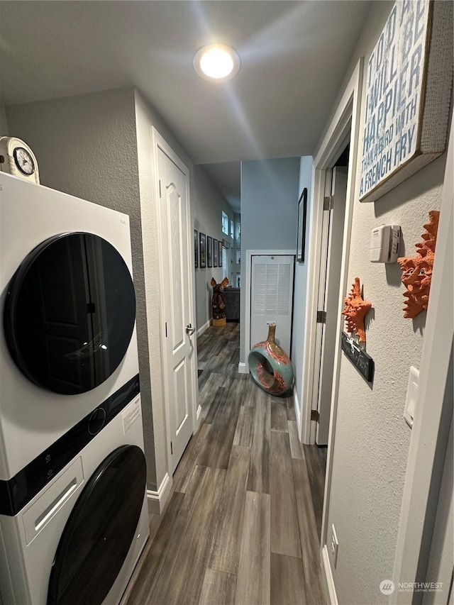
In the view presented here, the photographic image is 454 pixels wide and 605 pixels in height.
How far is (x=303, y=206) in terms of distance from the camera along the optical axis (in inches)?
86.7

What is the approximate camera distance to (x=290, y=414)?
2.37 m

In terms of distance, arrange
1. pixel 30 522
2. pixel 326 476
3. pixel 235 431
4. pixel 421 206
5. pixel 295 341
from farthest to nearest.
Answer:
pixel 295 341, pixel 235 431, pixel 326 476, pixel 30 522, pixel 421 206

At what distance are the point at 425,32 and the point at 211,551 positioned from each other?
2.00 m

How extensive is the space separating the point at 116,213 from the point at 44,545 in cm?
108

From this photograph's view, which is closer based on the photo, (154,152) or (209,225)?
(154,152)

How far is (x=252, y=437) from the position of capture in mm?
2059

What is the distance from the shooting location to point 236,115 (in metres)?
1.31

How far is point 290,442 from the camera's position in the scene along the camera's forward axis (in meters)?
2.00

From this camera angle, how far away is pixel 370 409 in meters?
0.75

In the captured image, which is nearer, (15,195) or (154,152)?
(15,195)

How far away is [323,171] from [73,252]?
1701 mm

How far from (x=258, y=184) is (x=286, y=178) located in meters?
0.32

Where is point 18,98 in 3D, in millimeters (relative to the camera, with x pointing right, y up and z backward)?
(-1031, 1009, -1184)

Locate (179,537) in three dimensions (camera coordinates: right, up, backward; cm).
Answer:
(-26, -128, -131)

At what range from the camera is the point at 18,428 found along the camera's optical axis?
0.61m

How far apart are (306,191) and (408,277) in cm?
190

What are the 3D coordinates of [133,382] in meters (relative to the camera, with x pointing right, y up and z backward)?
(-0.42, -0.36, -1.08)

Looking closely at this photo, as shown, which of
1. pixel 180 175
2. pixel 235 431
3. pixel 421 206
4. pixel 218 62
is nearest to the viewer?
pixel 421 206

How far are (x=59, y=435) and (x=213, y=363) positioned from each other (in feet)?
9.49

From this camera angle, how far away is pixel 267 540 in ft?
4.22

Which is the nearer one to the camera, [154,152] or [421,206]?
[421,206]

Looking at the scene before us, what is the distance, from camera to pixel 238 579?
112cm
